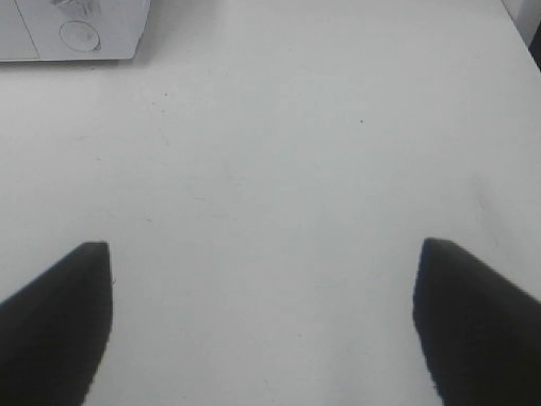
Guess how far the round button at 79,35 is from the lens. [mm] Format: JSON
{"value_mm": 504}
Does the round button at 79,35 fit in 17 mm of space side to side? Format: JSON
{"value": false}
